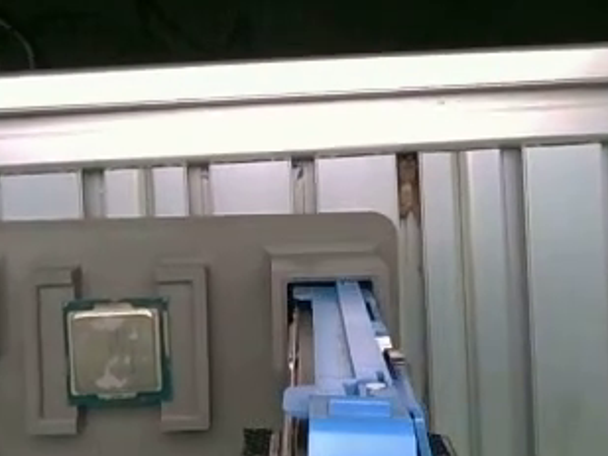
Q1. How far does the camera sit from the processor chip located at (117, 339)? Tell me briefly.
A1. The distance from the camera to the processor chip located at (117, 339) is 0.274m.

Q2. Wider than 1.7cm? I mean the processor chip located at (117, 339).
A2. yep

